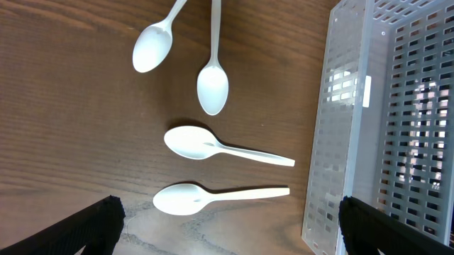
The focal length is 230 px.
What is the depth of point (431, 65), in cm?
27.7
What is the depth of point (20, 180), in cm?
23.9
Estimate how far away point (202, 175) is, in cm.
27.9
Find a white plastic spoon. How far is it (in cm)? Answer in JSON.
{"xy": [153, 43], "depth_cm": 26.2}
